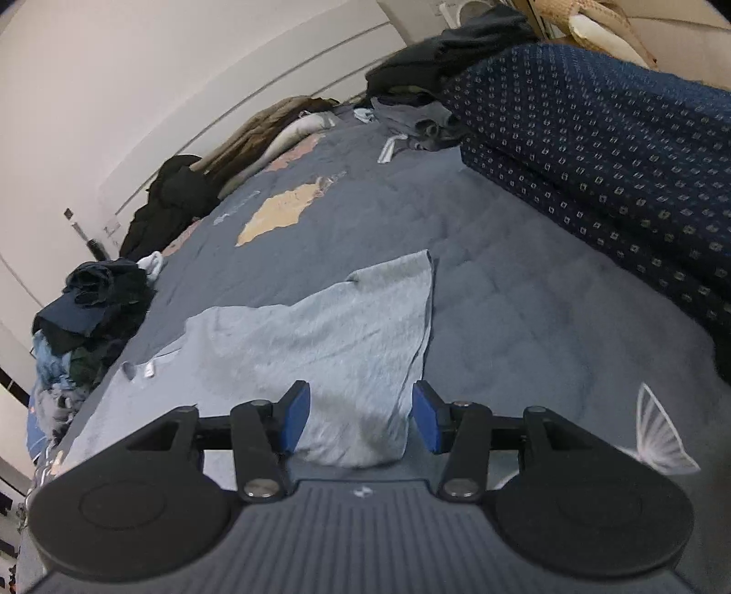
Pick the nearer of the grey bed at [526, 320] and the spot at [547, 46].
grey bed at [526, 320]
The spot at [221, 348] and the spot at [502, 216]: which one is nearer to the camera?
spot at [502, 216]
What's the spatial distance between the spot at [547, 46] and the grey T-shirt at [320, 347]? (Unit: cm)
37.2
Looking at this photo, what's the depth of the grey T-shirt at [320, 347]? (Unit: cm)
26.8
